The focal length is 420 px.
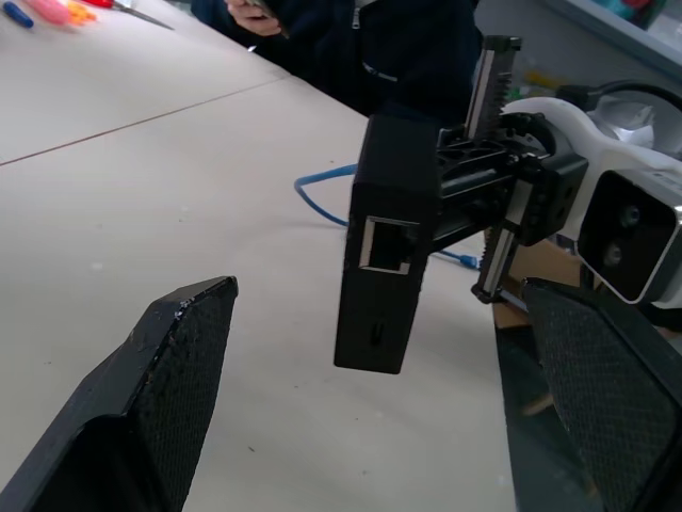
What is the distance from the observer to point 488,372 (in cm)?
33.2

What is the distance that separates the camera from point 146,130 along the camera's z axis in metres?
0.39

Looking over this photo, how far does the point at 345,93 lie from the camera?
0.83 metres

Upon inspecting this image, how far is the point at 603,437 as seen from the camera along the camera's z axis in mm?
72

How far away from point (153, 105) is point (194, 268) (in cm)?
24.6

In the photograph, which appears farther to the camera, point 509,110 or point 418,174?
point 509,110

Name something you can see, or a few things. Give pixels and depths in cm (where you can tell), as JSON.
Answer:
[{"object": "blue cable", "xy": [303, 182]}, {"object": "box", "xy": [389, 245], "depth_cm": 10.4}]

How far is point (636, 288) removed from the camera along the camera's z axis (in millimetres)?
150

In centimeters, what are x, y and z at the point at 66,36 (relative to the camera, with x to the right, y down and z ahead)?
(-30.7, -24.7, 46.3)

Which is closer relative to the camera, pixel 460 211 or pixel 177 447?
pixel 177 447

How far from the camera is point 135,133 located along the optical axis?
0.37 metres

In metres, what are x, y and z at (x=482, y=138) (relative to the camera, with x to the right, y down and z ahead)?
(0.059, -0.050, 0.176)

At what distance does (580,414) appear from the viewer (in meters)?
0.08

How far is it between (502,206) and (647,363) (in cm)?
11.5

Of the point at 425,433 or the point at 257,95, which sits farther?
the point at 257,95

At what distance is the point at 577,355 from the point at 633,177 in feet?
0.34

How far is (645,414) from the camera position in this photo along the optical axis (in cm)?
6.2

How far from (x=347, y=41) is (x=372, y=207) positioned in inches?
30.85
